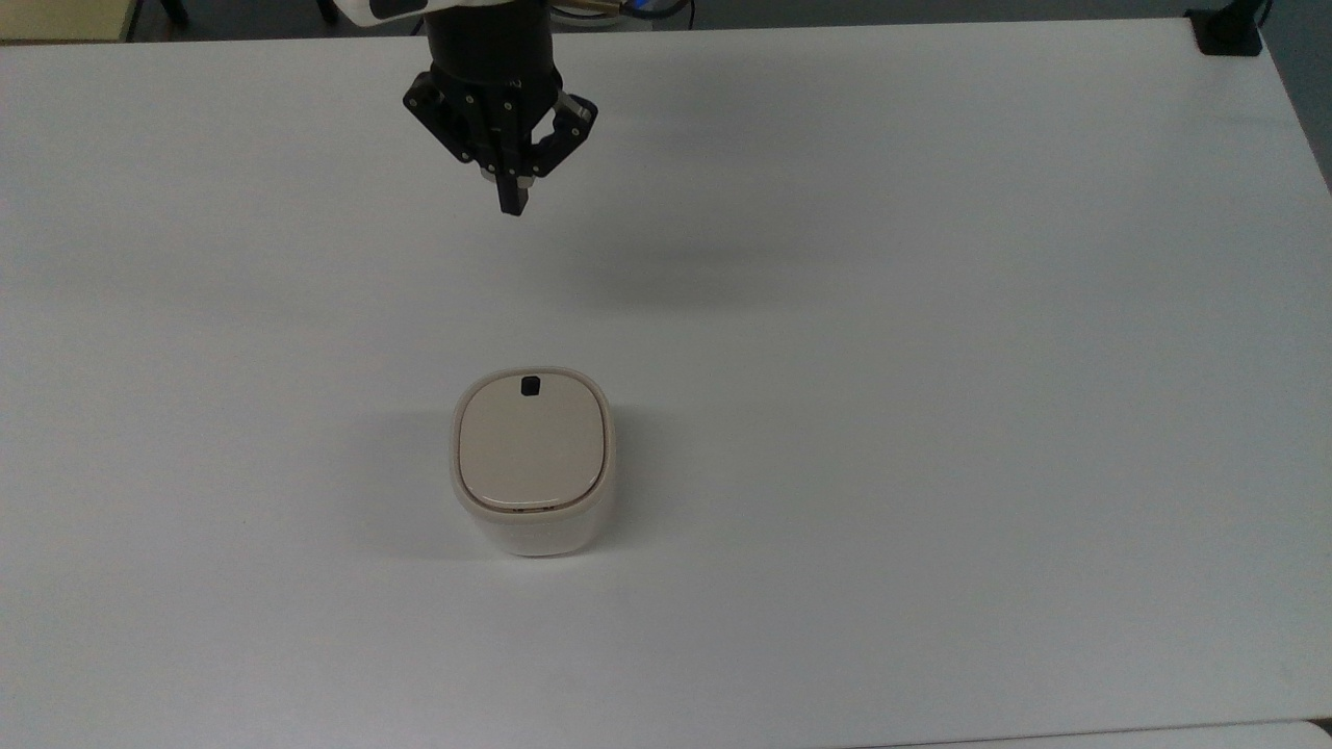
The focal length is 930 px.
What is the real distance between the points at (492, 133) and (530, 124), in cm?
3.3
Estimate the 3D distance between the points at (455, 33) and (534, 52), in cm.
4.8
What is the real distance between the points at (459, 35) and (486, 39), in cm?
1.6
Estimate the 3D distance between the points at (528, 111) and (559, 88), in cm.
2.5
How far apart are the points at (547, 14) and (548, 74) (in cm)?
3.6
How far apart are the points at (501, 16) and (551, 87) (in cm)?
6.5
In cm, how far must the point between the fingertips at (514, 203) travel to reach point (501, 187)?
2.6
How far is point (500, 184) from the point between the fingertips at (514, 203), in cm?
2.9
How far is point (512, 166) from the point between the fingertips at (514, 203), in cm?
4.8
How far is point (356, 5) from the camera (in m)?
0.473
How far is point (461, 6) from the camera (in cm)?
52.2
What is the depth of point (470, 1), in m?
0.499
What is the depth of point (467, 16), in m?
0.516
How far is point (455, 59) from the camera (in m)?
0.539
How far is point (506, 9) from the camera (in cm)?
52.1
